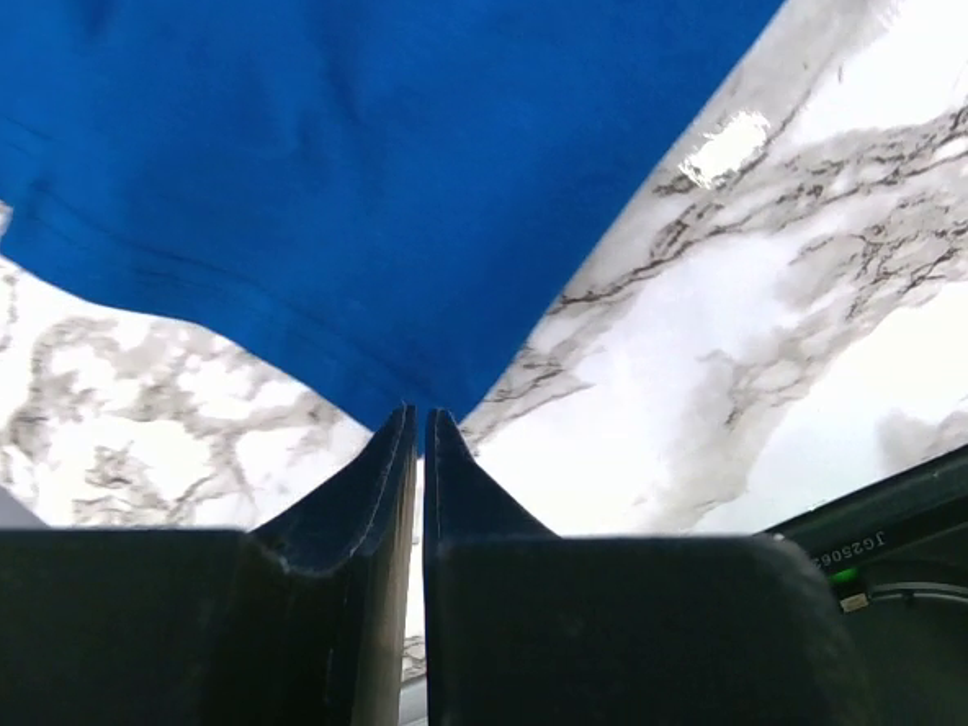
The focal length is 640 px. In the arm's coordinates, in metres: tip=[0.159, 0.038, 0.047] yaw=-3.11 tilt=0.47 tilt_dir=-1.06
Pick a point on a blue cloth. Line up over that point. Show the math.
Blue cloth: at (344, 154)
Where the gripper would land: (458, 348)
Offset right in the image ≈ -0.028 m
Offset up in the image ≈ 0.054 m
Image right, in the arm's axes = (cos(yaw), sin(yaw)) = (cos(-3.11), sin(-3.11)) = (-1.000, -0.032)
Image up, in the arm's axes = (-sin(yaw), cos(yaw)) = (0.032, -1.000)
Move = offset right * image right + offset up * image up = -0.028 * (-1.000, -0.032) + 0.054 * (0.032, -1.000) = (0.030, -0.053) m
New position = tip + move = (0.159, 0.038) + (0.030, -0.053) = (0.189, -0.015) m
Length of the move = sqrt(0.030^2 + (-0.053)^2) = 0.061 m
Already lined up (within 0.02 m)? 0.061 >= 0.02, so no
